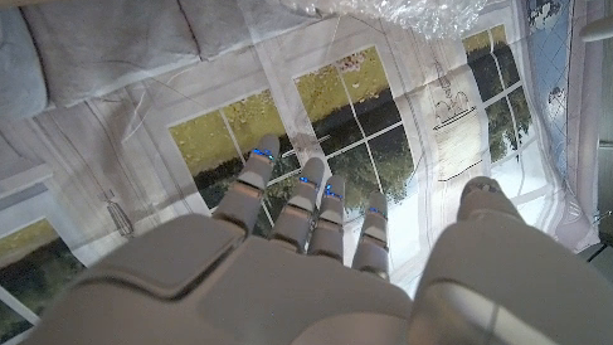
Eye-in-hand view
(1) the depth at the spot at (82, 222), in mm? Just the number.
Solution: 420
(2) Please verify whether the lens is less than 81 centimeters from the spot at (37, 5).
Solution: yes
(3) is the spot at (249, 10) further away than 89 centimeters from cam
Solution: no
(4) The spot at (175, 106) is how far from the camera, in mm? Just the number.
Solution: 415
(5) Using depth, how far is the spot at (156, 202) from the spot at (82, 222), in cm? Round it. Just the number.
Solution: 10
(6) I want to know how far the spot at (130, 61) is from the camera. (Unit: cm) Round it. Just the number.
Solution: 40
